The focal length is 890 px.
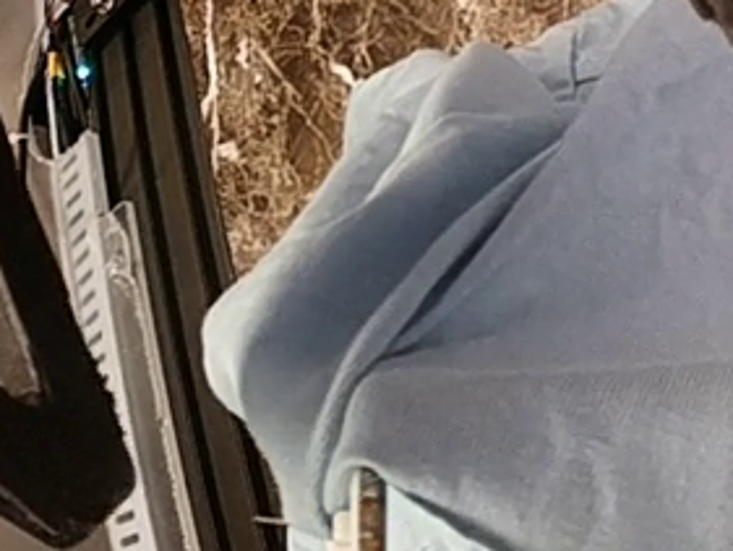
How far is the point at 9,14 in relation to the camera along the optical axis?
21.19 inches

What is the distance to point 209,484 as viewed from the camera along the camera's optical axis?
35.4cm

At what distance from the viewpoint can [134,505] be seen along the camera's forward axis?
388mm

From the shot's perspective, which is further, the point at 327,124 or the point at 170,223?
the point at 170,223

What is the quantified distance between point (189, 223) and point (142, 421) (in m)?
0.09

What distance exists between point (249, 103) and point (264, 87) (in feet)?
0.04

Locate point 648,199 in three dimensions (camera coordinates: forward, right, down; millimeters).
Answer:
(212, 69, -18)

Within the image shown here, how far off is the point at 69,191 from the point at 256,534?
8.53 inches

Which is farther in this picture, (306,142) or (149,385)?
(149,385)

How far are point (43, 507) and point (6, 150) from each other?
4.5 centimetres

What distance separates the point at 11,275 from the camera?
3.59 inches

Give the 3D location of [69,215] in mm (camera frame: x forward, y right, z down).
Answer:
(448, -155, -29)

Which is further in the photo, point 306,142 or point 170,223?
point 170,223

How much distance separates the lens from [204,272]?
0.37 m

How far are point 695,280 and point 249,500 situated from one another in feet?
0.65

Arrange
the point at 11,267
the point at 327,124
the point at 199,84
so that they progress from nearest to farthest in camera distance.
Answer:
the point at 11,267
the point at 327,124
the point at 199,84

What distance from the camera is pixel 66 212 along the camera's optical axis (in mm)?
451

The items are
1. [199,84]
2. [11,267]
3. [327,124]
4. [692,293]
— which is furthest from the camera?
[199,84]

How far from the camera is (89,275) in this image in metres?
0.43

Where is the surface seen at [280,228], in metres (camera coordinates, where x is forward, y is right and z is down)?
(0.335, -0.032, -0.018)

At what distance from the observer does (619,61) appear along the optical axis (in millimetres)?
222

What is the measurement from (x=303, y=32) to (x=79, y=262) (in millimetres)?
180

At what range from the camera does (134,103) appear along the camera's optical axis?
415mm
